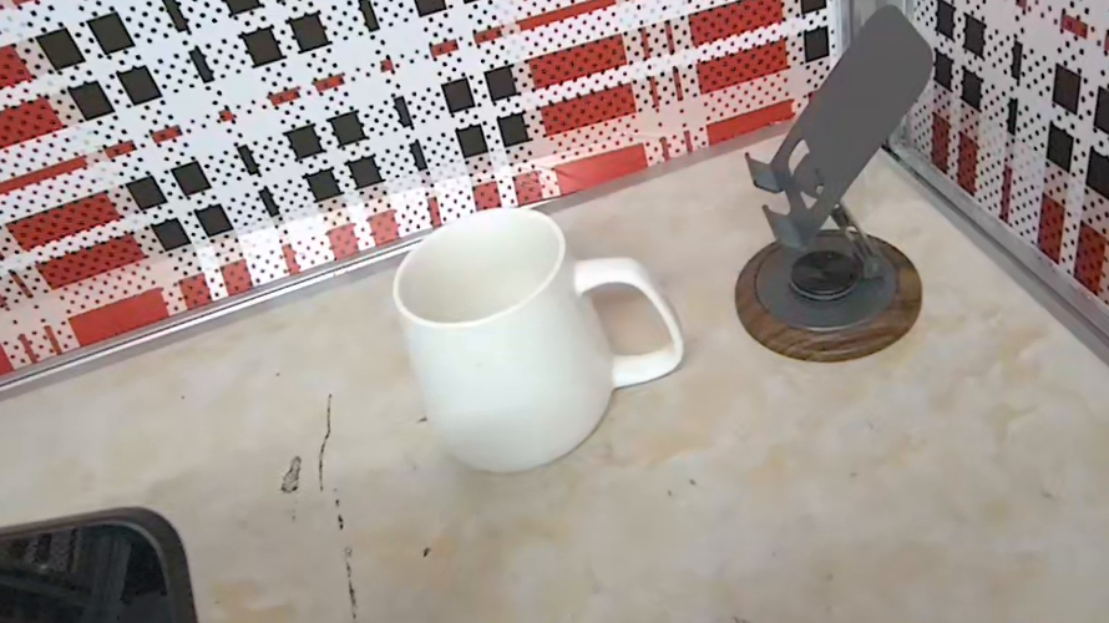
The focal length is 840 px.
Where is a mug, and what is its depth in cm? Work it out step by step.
Position in the image: (500, 347)
Opposite edges: (420, 387), (640, 265)
Span in the image = sqrt((640 - 420)^2 + (387 - 265)^2) = 252 px
Real span ≈ 11.0 cm
Distance from the camera = focal length * real span / span in the image = 840 * 11.0 / 252 = 36.7 cm
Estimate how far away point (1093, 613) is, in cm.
29.2
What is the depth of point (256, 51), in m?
0.535
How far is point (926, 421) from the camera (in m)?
0.367
